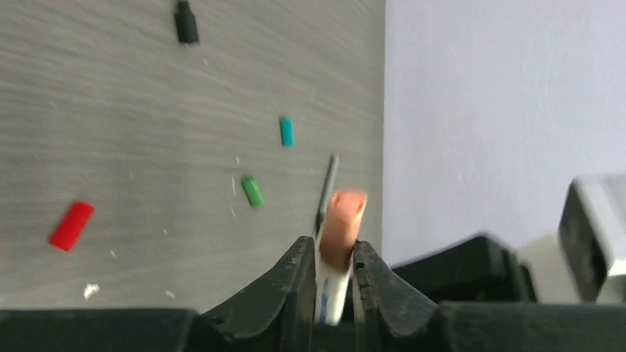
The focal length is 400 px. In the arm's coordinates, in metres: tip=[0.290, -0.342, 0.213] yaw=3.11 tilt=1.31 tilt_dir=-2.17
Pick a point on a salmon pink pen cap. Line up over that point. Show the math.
Salmon pink pen cap: at (348, 201)
Going straight down, the gripper lands at: (42, 242)
Offset right in the image ≈ -0.016 m (measured in the arm's xy plane; from this camera angle, the point appears right of the landing spot)
Offset up in the image ≈ 0.017 m
Image right, in the arm's axes = (cos(yaw), sin(yaw)) = (cos(3.11), sin(3.11)) = (-1.000, 0.032)
Image up, in the arm's axes = (-sin(yaw), cos(yaw)) = (-0.032, -1.000)
Move = offset right × image right + offset up × image up = -0.016 × (-1.000, 0.032) + 0.017 × (-0.032, -1.000) = (0.015, -0.018) m
Goal = tip + move = (0.290, -0.342) + (0.015, -0.018) = (0.305, -0.360) m
Distance to move = √(0.015² + (-0.018)²) = 0.023 m
Lined up to begin with (within 0.02 m)? 0.023 ≥ 0.02, so no
